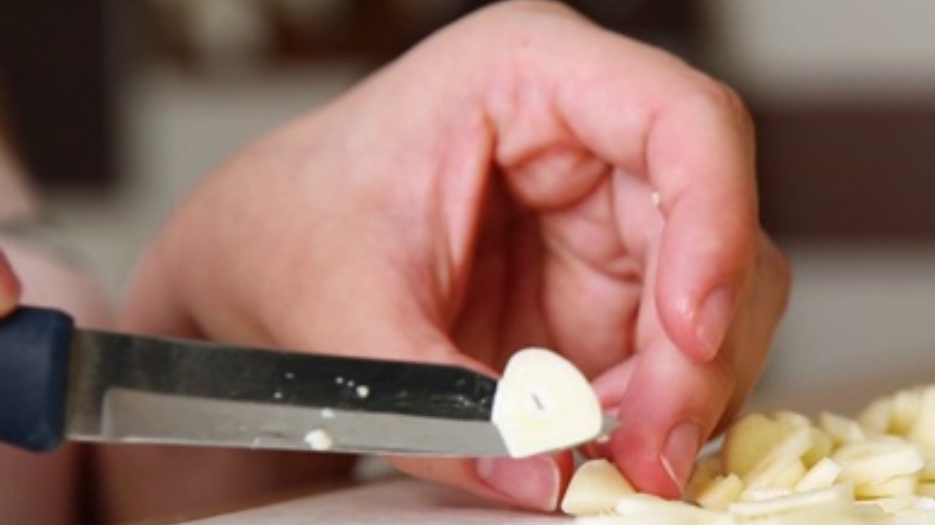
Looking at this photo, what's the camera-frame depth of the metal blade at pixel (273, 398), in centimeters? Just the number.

51.0

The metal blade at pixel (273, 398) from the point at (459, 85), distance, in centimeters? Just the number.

10.2

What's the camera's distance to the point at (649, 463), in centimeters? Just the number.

53.4

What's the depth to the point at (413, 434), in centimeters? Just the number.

51.4

